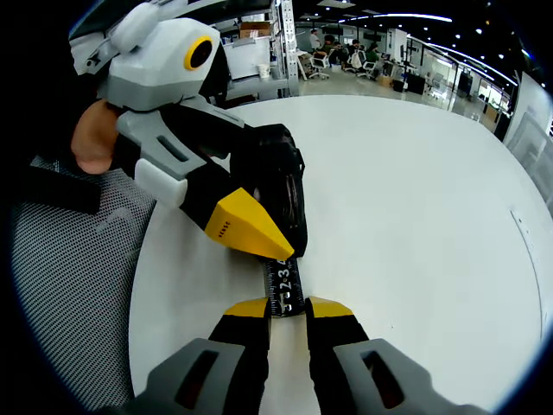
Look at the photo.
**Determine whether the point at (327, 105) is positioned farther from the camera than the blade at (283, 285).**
Yep.

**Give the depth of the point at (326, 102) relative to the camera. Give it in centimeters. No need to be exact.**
The point at (326, 102) sits 37 cm from the camera.

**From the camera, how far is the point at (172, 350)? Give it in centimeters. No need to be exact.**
The depth of the point at (172, 350) is 10 cm.

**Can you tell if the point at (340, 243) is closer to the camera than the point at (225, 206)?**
Nope.

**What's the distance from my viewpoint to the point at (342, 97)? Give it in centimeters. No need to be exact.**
Relative to the camera, the point at (342, 97) sits at a depth of 40 cm.

